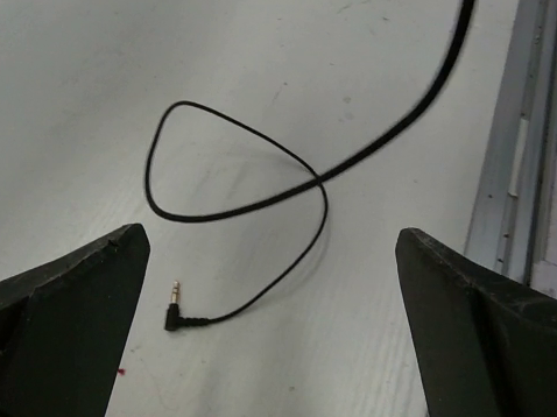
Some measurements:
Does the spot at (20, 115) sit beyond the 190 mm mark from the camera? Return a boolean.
True
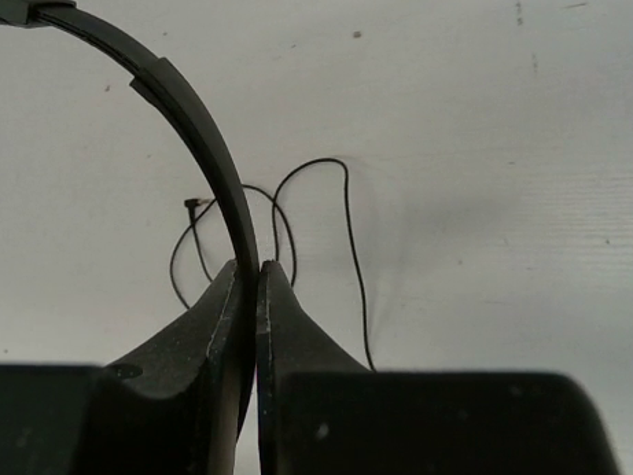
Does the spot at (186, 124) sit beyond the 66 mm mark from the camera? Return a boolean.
True
